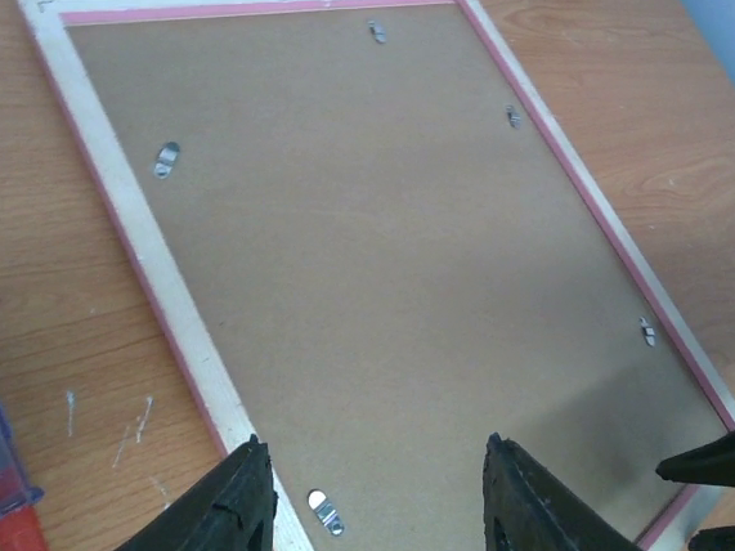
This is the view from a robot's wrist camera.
Input: How far away from the viewer does the surface at <371, 341> sit (millimeters)?
Output: 286
Input: From the camera's point of view, is the surface at <614, 177> or the surface at <50, 540> farther away?
Output: surface at <614, 177>
Input: Please estimate how far the surface at <50, 540> lies from the surface at <182, 14>. Give it in millimeters.
Output: 300
Input: am i right that the surface at <182, 14> is further from camera than the surface at <102, 417>
Output: yes
Input: Answer this for the image: the surface at <407, 295> closer to the camera than the surface at <83, 540>?
Output: no
